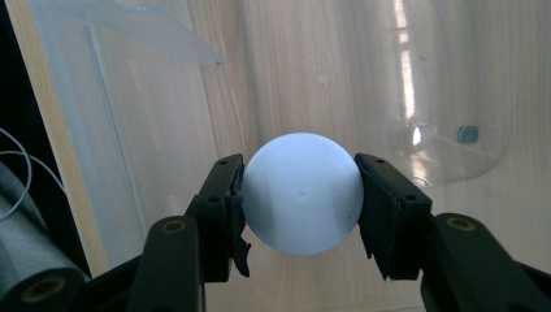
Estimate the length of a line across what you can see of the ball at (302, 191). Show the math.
Actual size ≈ 3.9 cm
Opposite edges: (302, 133), (302, 254)
Size in the image = 254 - 133 = 121 px
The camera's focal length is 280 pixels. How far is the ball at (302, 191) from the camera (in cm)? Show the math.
Distance = focal length * actual size / size in the image = 280 * 3.9 / 121 = 9.0 cm
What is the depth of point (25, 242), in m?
0.218
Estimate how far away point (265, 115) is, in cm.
16.3
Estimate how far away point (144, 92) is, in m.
0.163
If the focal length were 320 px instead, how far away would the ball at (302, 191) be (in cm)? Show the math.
Distance = focal length * actual size / size in the image = 320 * 3.9 / 121 = 10.3 cm
